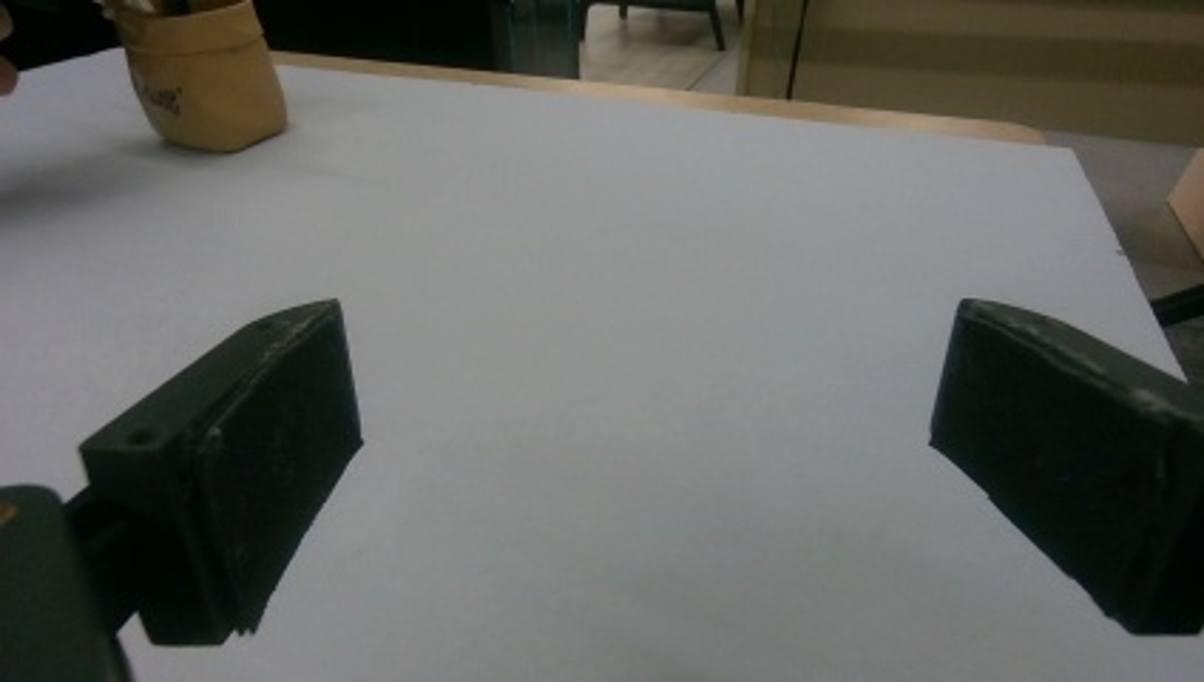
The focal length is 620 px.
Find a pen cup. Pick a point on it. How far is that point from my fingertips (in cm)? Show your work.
Where the fingertips would meet: at (650, 376), depth ≈ 11.2 cm
Pen cup: at (203, 72), depth ≈ 35.1 cm
Forward = object depth − fingertip depth = 35.1 − 11.2 = 23.9 cm
Right of the fingertips ≈ -23.7 cm
Down from the fingertips ≈ -16.0 cm
Total distance = √(forward² + right² + down²) = √(23.9² + (-23.7)² + (-16.0)²) = 37.3 cm
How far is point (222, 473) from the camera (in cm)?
6.3
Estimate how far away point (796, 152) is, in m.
0.363
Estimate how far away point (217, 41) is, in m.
0.347
